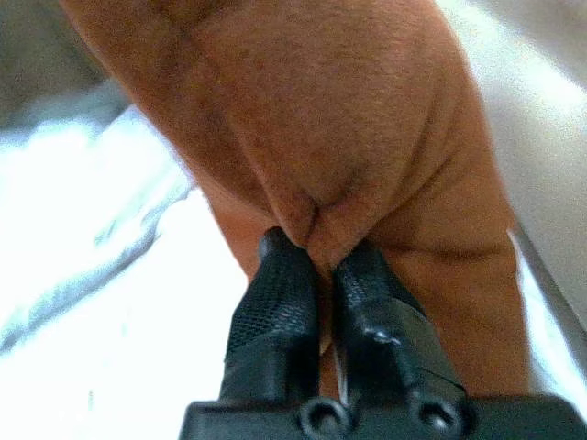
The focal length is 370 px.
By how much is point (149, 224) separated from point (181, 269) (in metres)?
0.12

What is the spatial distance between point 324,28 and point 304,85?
0.035ft

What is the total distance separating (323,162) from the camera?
69 millimetres

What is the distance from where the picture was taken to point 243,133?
2.67 inches

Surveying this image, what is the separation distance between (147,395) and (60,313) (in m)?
0.18

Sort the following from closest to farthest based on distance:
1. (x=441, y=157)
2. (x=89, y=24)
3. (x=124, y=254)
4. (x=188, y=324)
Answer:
(x=89, y=24) < (x=441, y=157) < (x=188, y=324) < (x=124, y=254)

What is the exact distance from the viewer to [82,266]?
0.49 m

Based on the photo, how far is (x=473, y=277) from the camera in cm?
10.2

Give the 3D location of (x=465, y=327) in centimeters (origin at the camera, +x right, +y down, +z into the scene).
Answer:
(4.7, 3.0, 10.2)

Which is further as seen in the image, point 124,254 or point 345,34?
point 124,254

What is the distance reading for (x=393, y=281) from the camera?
6.7 cm

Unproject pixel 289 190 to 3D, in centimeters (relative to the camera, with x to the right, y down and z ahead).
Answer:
(-0.1, -0.5, 7.0)

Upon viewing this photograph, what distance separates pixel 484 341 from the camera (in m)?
0.10

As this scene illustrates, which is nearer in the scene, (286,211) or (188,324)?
(286,211)

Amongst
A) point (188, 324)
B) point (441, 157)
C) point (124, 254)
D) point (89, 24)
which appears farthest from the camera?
point (124, 254)

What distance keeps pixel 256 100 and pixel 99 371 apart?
0.41 metres

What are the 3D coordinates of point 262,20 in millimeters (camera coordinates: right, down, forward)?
(-5, -35, 65)

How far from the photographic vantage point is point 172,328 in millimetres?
383

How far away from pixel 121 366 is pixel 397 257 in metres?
0.37

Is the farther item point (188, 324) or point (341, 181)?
point (188, 324)

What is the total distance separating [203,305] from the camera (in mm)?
391

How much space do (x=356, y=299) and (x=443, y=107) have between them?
46 millimetres

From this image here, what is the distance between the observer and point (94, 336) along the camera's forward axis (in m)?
0.42
